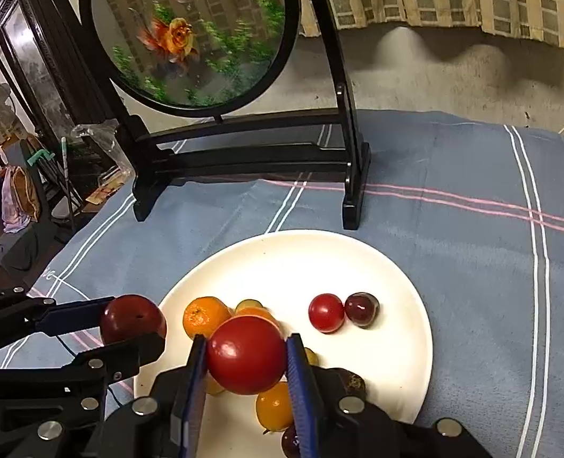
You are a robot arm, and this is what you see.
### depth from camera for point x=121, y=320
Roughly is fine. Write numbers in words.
sixteen centimetres

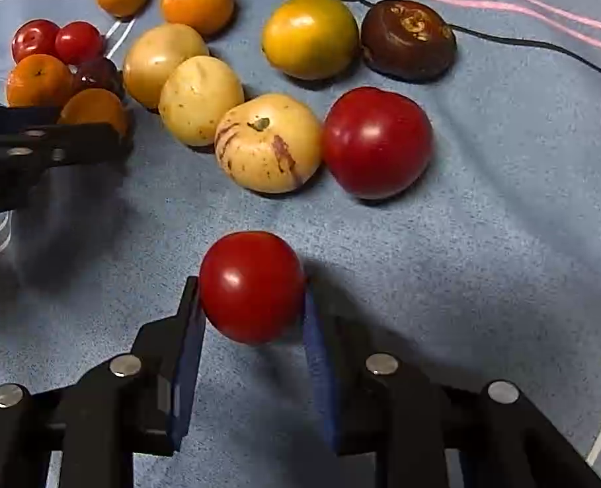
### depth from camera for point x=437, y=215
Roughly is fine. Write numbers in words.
fourteen centimetres

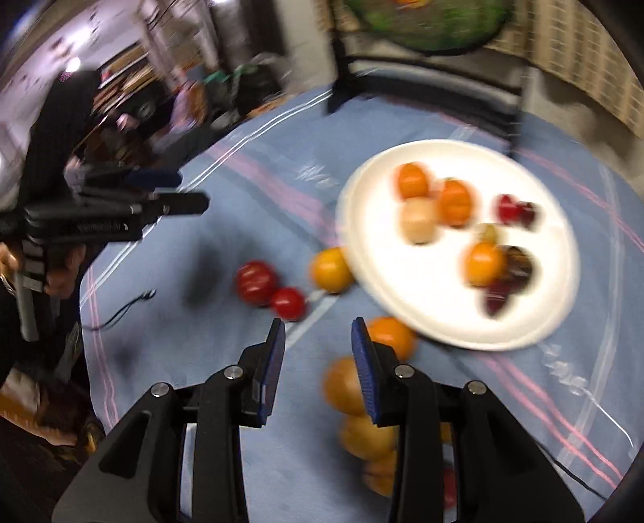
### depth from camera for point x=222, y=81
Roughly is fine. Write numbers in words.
one hundred thirty-five centimetres

